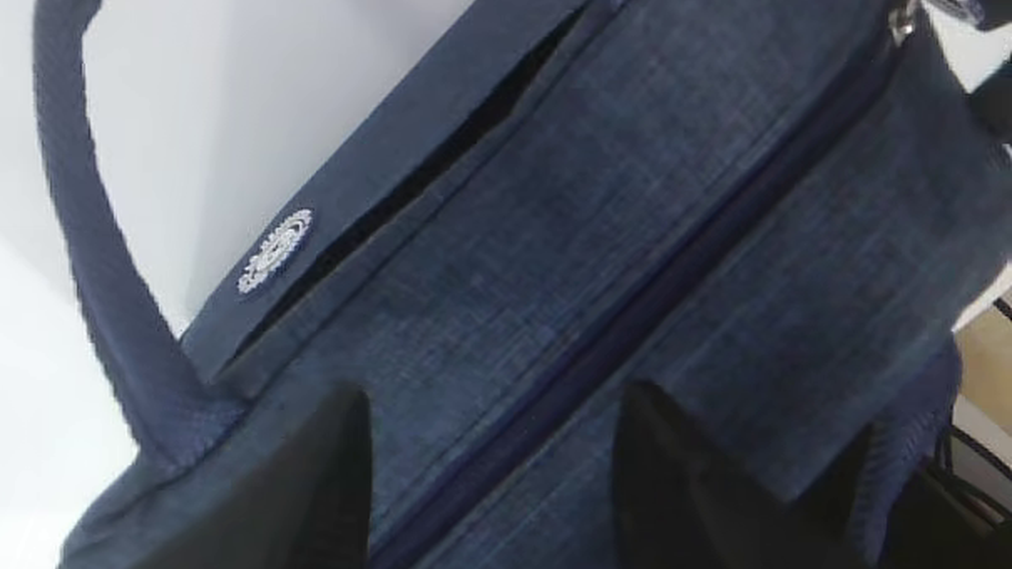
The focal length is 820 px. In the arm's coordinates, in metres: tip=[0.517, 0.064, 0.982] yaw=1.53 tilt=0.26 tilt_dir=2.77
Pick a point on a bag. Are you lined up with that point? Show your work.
Bag: at (690, 163)
Spot straight below the gripper: (470, 364)
Gap right in the picture: about 0.043 m
Gap up in the picture: about 0.043 m
Picture right, in the arm's axes = (cos(yaw), sin(yaw)) = (cos(1.53), sin(1.53)) = (0.041, 0.999)
Picture up, in the arm's axes = (-sin(yaw), cos(yaw)) = (-0.999, 0.041)
Move = gap right * picture right + gap up * picture up = 0.043 * (0.041, 0.999) + 0.043 * (-0.999, 0.041) = (-0.041, 0.045) m
Target = tip + move = (0.517, 0.064) + (-0.041, 0.045) = (0.476, 0.109) m
Distance to move = sqrt((-0.041)^2 + 0.045^2) = 0.061 m
Lined up (within 0.02 m)? 0.061 >= 0.02, so no
